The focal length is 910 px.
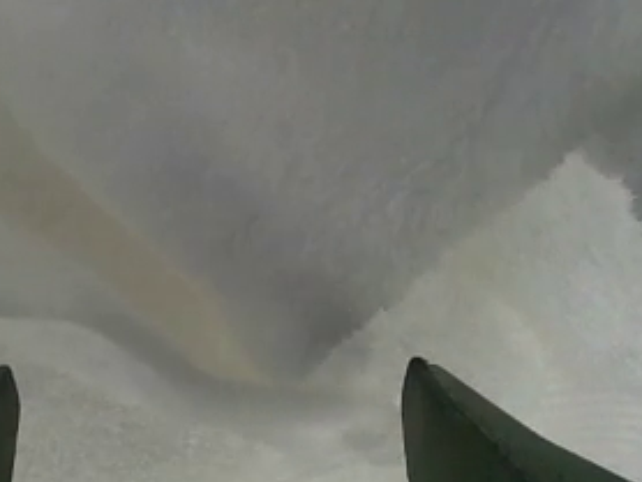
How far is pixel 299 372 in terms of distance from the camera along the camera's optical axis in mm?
268

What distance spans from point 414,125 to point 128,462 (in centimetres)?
12.6

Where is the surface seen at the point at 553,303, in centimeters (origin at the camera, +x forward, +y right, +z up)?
(28.8, 7.0, -1.9)

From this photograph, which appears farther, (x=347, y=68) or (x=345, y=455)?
(x=345, y=455)

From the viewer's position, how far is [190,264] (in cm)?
25.4

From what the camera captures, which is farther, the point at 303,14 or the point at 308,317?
the point at 308,317

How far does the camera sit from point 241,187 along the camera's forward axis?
0.249 m

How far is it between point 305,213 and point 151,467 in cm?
8.7

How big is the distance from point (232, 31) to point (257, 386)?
10.1cm

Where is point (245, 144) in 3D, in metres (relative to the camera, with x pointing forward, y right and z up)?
(0.246, -0.021, 0.026)

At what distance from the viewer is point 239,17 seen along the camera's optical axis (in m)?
0.239

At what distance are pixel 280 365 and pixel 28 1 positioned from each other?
123 mm

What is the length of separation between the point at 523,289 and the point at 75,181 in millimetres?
138

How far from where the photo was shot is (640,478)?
1.050ft

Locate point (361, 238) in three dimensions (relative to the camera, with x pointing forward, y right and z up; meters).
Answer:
(0.262, 0.011, 0.000)

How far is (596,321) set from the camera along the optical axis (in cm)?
29.2

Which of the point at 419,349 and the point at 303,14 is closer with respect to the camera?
the point at 303,14

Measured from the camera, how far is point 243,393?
0.865 ft

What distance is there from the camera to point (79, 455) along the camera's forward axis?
253 mm

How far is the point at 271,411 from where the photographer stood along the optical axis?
0.266 meters
